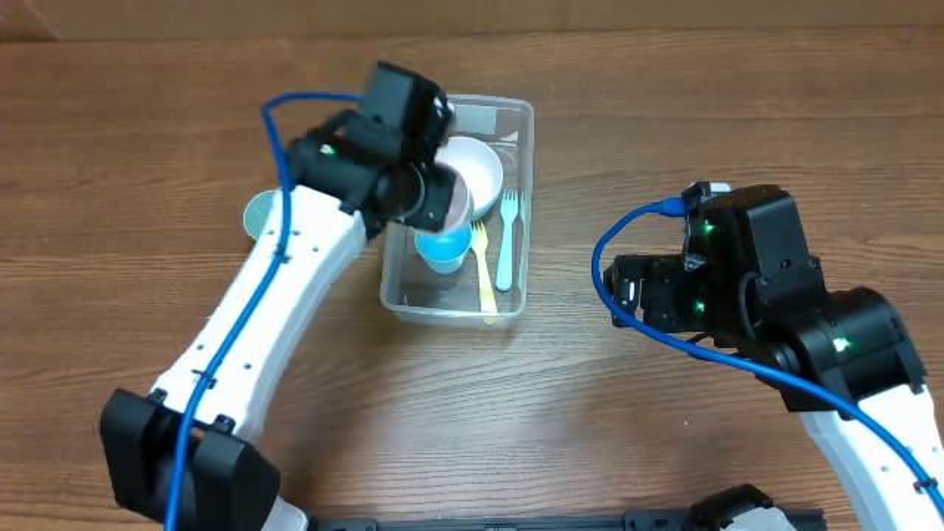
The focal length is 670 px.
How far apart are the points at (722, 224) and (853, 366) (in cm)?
12.7
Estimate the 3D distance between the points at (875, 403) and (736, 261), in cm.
12.8
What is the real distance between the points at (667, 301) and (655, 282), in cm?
2.1
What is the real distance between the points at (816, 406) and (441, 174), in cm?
39.0
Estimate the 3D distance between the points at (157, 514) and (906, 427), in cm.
47.6
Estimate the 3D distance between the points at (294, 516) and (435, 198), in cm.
33.8
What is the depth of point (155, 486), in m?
0.443
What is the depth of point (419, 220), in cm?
67.3
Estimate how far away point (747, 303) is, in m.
0.497
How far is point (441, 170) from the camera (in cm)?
66.6
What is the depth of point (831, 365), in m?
0.413
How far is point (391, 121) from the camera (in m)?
0.547
